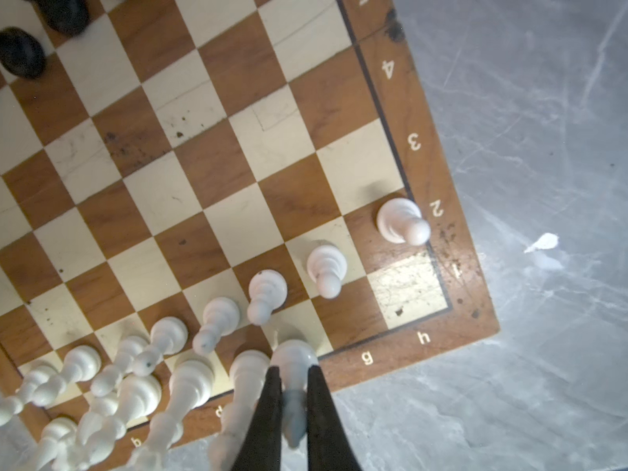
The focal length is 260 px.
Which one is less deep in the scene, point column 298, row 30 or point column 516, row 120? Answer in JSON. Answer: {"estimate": "point column 298, row 30"}
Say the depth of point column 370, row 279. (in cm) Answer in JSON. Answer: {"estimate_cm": 11.2}
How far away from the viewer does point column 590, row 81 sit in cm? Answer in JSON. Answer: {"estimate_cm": 11.0}
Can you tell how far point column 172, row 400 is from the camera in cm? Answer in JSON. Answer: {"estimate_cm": 10.8}
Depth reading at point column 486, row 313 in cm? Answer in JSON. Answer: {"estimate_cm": 11.5}
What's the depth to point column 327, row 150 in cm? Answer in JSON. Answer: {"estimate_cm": 10.1}
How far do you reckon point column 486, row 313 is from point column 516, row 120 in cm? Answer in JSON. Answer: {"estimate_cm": 7.4}
